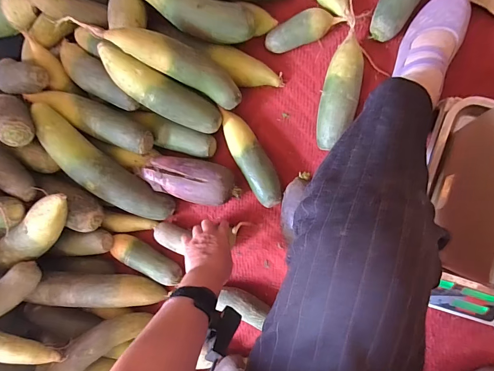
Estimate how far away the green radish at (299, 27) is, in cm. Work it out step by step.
Endpoints: (265, 48), (332, 14)
Actual size ≈ 12.7 cm
Apparent size = √((332 − 265)² + (48 − 14)²) = 75 px
Focal length ≈ 340 px
Depth = focal length × actual size / apparent size = 340 × 12.7 / 75 = 57.6 cm
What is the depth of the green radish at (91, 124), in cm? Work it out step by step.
Endpoints: (28, 95), (153, 147)
Actual size ≈ 23.0 cm
Apparent size = √((153 − 28)² + (147 − 95)²) = 135 px
Depth = focal length × actual size / apparent size = 340 × 23.0 / 135 = 57.9 cm
